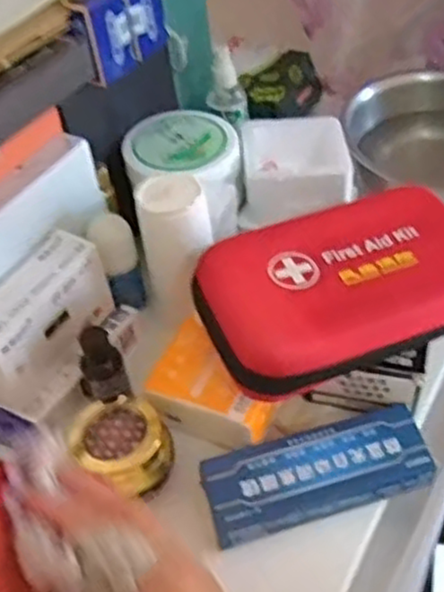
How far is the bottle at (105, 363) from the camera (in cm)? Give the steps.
Edges: (89, 325), (110, 401)
Real size ~ 5.7 cm
Size in the image = sqrt((110 - 89)**2 + (401 - 325)**2) = 79 px
Focal length ~ 720 px
Distance = focal length * real size / size in the image = 720 * 5.7 / 79 = 51.9 cm
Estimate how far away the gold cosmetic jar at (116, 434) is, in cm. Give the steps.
Edges: (68, 446), (174, 446)
Real size ~ 7.2 cm
Size in the image = 174 - 68 = 106 px
Distance = focal length * real size / size in the image = 720 * 7.2 / 106 = 48.9 cm
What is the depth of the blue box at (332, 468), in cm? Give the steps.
Edges: (208, 506), (422, 438)
Real size ~ 15.7 cm
Size in the image = sqrt((422 - 208)**2 + (506 - 438)**2) = 225 px
Distance = focal length * real size / size in the image = 720 * 15.7 / 225 = 50.2 cm
